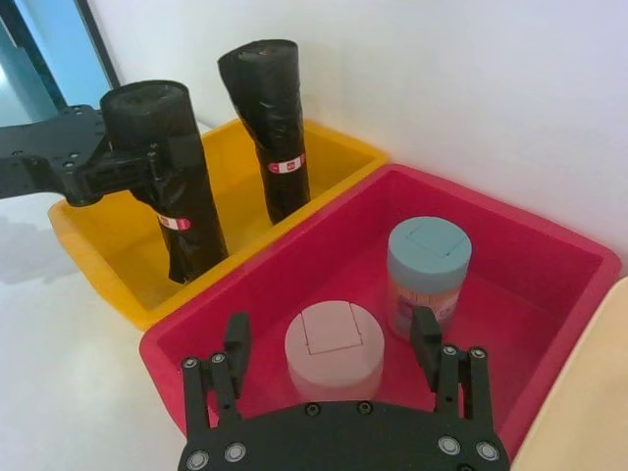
The pink-capped jar located at (333, 353) sits 18 cm from the camera.
The camera sees pixel (100, 277) at a depth of 26 cm.
The vector from pixel (100, 277) to the pink-capped jar located at (333, 353) has a length of 17 cm.
Between pixel (482, 294) and pixel (579, 389), the nearer to the camera turns out to be pixel (579, 389).
The distance between the lens and pixel (56, 162) is 20 cm.
The segment joining pixel (56, 162) and pixel (579, 389) has a length of 33 cm.
Measured point to point, pixel (482, 294) and pixel (191, 61) are 45 cm apart.
